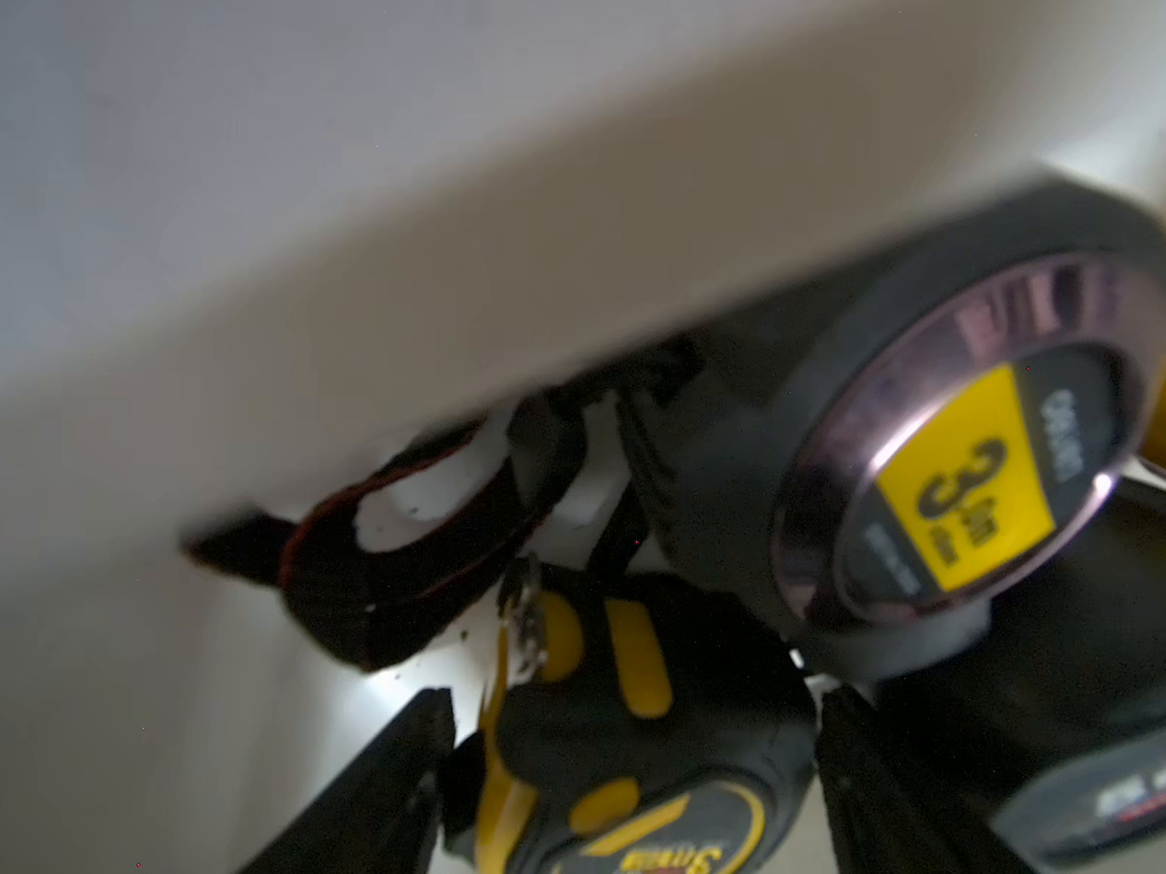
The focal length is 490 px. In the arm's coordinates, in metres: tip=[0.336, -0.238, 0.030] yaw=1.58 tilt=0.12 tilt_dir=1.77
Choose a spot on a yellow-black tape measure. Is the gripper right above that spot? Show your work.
Yellow-black tape measure: at (649, 787)
Spot straight below the gripper: (638, 705)
Offset right in the picture ≈ 0.000 m
Offset up in the picture ≈ 0.010 m, ignoring height (the point only appears below the landing spot because of the viewpoint)
Picture right, in the arm's axes = (cos(yaw), sin(yaw)) = (cos(1.58), sin(1.58)) = (-0.009, 1.000)
Picture up, in the arm's axes = (-sin(yaw), cos(yaw)) = (-1.000, -0.009)
Move = offset right · picture right + offset up · picture up = 0.000 · (-0.009, 1.000) + 0.010 · (-1.000, -0.009) = (-0.010, 0.000) m
Goal = tip + move = (0.336, -0.238) + (-0.010, 0.000) = (0.326, -0.238) m
Distance to move = √((-0.010)² + 0.000²) = 0.010 m
Lined up (within 0.02 m)? 0.010 < 0.02, so yes
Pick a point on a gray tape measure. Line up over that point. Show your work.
Gray tape measure: at (960, 485)
Spot straight below the gripper: (638, 705)
Offset right in the picture ≈ 0.032 m
Offset up in the picture ≈ 0.060 m
Picture right, in the arm's axes = (cos(yaw), sin(yaw)) = (cos(1.58), sin(1.58)) = (-0.009, 1.000)
Picture up, in the arm's axes = (-sin(yaw), cos(yaw)) = (-1.000, -0.009)
Move = offset right · picture right + offset up · picture up = 0.032 · (-0.009, 1.000) + 0.060 · (-1.000, -0.009) = (-0.060, 0.031) m
Goal = tip + move = (0.336, -0.238) + (-0.060, 0.031) = (0.276, -0.207) m
Distance to move = √((-0.060)² + 0.031²) = 0.068 m
Lined up before the move (within 0.02 m)? 0.068 ≥ 0.02, so no
